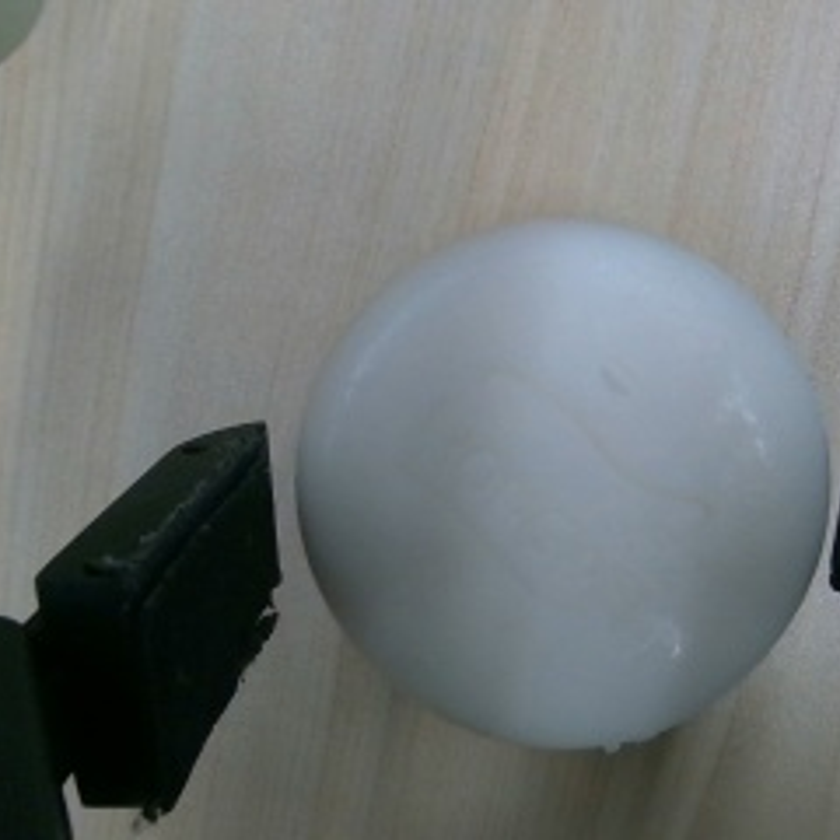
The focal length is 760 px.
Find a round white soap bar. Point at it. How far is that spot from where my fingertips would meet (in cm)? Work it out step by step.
Where the fingertips would meet: pixel (559, 463), depth: about 11.2 cm
Round white soap bar: pixel (565, 463), depth: about 8.7 cm
Ahead = object depth - fingertip depth = 8.7 - 11.2 = -2.5 cm
Right of the fingertips: about -0.2 cm
Down from the fingertips: about -0.2 cm
Distance = sqrt(ahead^2 + right^2 + down^2) = sqrt((-2.5)^2 + (-0.2)^2 + (-0.2)^2) = 2.5 cm
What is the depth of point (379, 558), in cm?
8.9
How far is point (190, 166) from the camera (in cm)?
12.2
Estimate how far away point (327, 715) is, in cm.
12.9
